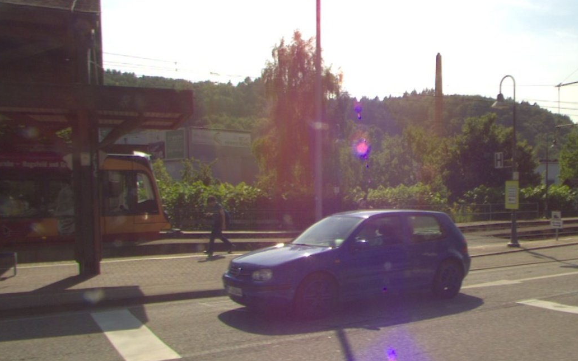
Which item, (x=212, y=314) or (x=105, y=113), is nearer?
(x=212, y=314)

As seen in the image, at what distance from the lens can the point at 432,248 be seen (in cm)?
842

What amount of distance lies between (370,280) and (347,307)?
693 mm

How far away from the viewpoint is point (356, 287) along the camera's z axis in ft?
25.2

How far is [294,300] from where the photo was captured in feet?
23.6

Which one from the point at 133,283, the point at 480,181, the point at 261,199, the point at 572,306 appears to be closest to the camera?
the point at 572,306

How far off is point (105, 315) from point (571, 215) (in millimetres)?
37950

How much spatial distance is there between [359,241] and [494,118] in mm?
35421

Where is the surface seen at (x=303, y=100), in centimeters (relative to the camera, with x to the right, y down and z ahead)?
(108, -501, 3659)

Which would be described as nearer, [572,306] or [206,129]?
[572,306]

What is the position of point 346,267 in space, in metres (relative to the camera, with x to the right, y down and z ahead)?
(0.80, 1.17, 7.58)

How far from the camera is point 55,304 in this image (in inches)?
337

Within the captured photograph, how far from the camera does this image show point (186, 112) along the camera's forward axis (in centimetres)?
1108

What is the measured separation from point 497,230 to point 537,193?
9.93 metres

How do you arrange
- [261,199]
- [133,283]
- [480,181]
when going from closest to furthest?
[133,283]
[261,199]
[480,181]

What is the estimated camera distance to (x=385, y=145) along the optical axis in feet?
175

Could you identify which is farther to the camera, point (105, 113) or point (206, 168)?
point (206, 168)

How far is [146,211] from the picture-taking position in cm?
2046

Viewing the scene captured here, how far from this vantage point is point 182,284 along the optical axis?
1062 centimetres

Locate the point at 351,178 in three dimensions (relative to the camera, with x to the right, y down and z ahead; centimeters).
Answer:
(449, -16, 3892)

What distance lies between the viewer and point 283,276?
722 centimetres

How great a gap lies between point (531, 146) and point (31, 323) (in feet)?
135

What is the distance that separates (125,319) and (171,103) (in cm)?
450
